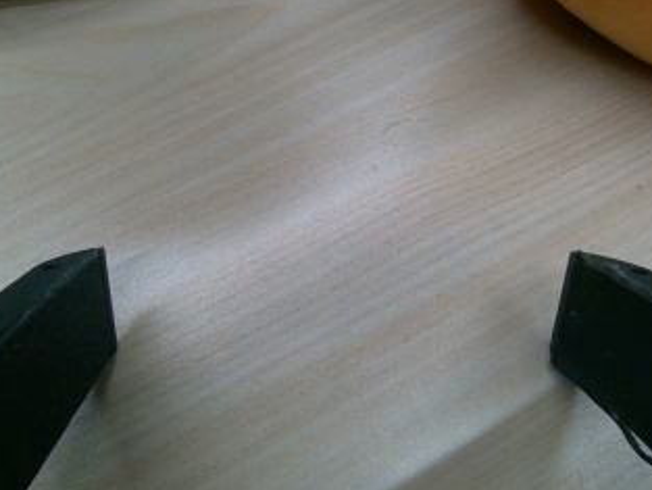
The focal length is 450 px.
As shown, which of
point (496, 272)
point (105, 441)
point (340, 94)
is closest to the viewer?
point (105, 441)

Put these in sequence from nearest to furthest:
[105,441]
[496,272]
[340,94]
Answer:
[105,441]
[496,272]
[340,94]

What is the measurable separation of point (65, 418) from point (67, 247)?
5.0cm

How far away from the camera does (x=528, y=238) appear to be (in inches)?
4.45

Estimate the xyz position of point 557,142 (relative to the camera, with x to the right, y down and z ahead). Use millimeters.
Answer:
(62, -28, 127)

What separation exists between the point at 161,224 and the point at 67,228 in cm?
2.3

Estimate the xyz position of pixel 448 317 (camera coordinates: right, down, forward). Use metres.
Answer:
(0.027, 0.016, 0.103)

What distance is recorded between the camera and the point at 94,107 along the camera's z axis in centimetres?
12.3

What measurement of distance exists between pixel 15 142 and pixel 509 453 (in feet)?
0.46

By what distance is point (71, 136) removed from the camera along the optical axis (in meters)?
0.12

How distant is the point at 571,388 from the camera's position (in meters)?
0.10

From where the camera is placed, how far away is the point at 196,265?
0.342 ft

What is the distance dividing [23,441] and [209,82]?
10.3cm

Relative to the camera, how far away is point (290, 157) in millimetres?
120

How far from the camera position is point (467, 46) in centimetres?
14.2

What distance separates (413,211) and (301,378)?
4.9cm

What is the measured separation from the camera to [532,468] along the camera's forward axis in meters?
0.09

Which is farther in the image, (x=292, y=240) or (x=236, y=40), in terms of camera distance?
(x=236, y=40)

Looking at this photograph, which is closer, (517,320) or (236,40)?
(517,320)

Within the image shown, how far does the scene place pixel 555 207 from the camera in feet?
0.39

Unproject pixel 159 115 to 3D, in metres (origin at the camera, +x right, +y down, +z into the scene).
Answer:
(-0.047, -0.036, 0.123)

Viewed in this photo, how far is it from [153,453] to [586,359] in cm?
8.2
